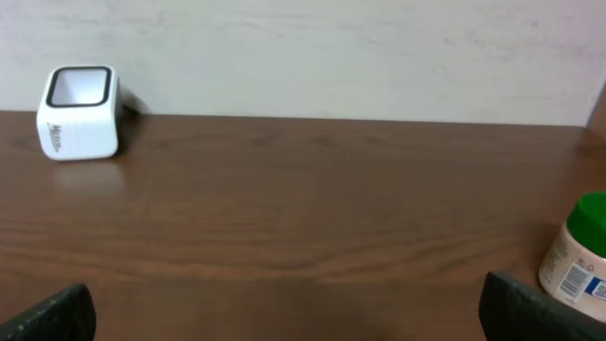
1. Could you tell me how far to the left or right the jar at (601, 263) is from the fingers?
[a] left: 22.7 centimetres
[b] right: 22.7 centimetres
b
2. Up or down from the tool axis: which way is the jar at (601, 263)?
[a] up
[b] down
b
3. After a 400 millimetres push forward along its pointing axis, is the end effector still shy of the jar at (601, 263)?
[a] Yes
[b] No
b
